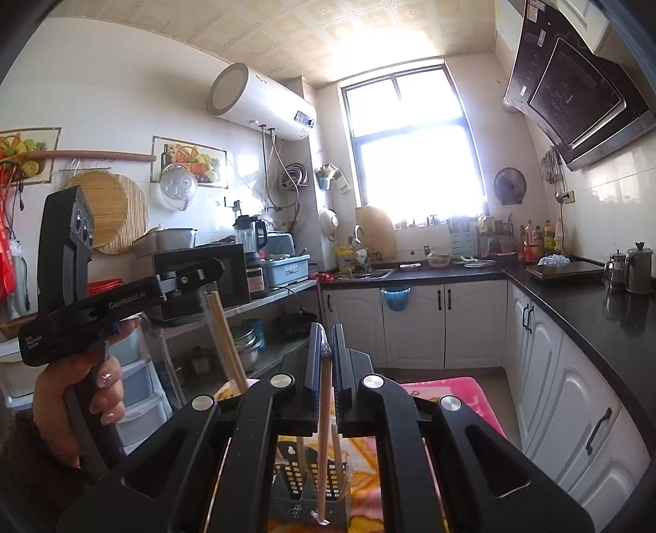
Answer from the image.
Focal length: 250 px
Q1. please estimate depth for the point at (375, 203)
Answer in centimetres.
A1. 217.2 cm or so.

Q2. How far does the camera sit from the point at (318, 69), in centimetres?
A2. I'd say 183.6 cm.

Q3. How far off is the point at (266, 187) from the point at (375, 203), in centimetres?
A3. About 96.4 cm apart.

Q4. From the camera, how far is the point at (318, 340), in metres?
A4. Close to 0.106 m.

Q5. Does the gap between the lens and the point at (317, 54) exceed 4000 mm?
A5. no

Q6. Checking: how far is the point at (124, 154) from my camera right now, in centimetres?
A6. It's roughly 85.9 cm from the lens.

